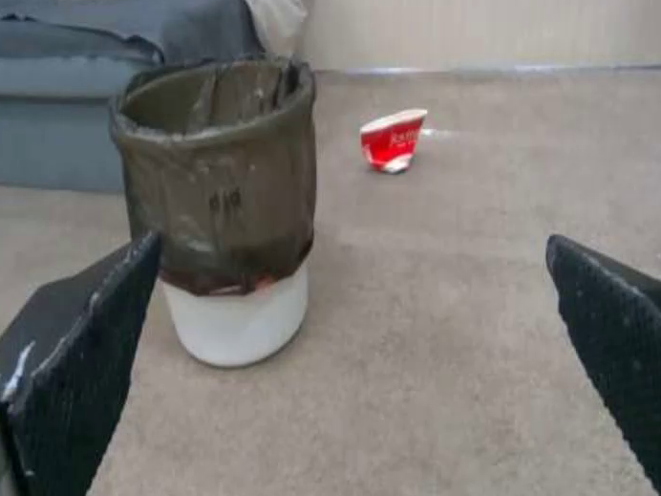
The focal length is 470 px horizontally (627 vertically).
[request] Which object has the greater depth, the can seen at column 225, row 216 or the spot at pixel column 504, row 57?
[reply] spot at pixel column 504, row 57
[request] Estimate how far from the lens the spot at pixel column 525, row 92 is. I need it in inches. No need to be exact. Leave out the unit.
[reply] 51
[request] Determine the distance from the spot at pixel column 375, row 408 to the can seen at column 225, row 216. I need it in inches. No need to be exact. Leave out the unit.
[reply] 9
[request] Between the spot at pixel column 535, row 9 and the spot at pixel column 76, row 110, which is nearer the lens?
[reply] spot at pixel column 76, row 110
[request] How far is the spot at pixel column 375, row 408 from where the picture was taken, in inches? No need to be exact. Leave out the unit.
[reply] 21
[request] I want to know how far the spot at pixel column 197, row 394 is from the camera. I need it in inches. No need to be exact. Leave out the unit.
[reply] 22
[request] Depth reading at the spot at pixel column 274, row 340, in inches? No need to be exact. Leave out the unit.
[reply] 23
